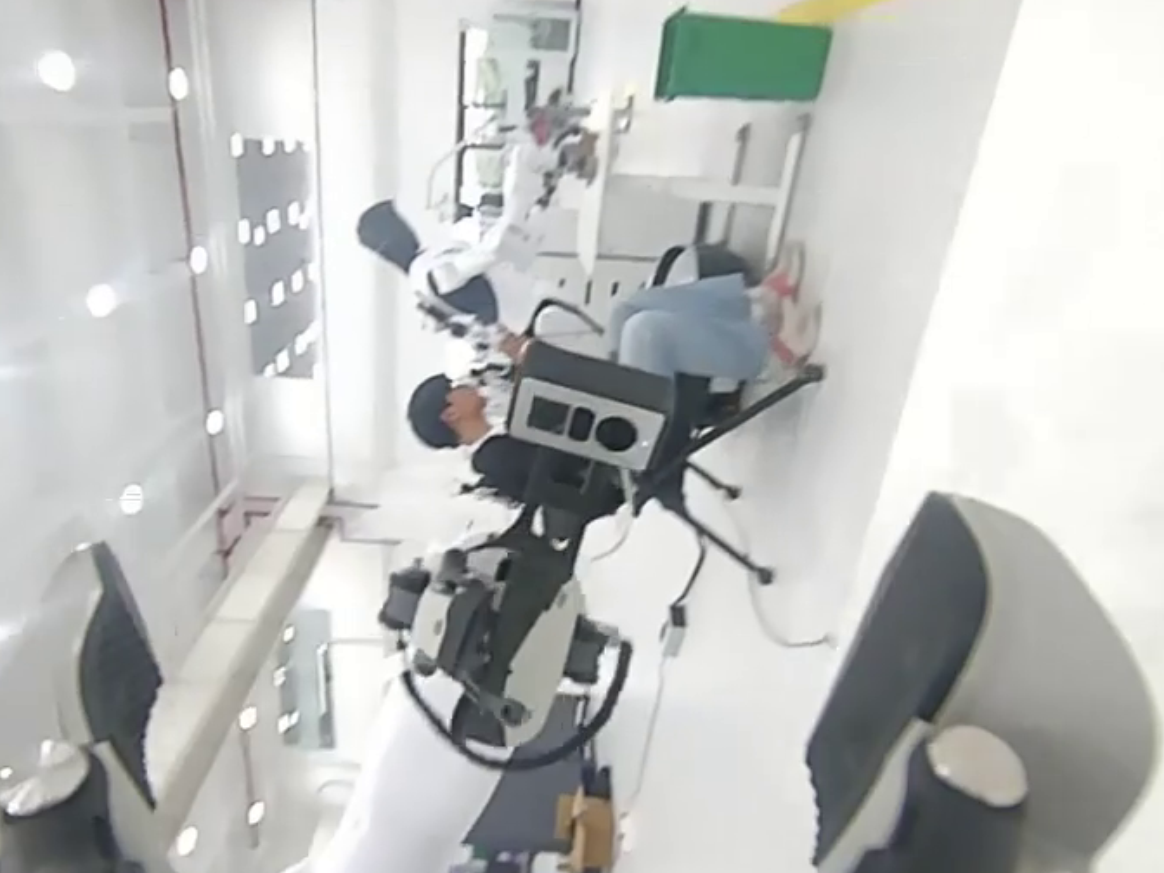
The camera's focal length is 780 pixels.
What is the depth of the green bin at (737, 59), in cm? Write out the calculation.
Physical span ≈ 48.4 cm
Edges: (658, 53), (823, 72)
Span in pixels = √((823 − 658)² + (72 − 53)²) = 166 px
Distance from the camera = focal length × physical span / span in pixels = 780 × 48.4 / 166 = 227.4 cm
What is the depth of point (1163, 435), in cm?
25.4
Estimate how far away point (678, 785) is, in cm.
324.9
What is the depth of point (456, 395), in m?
2.546
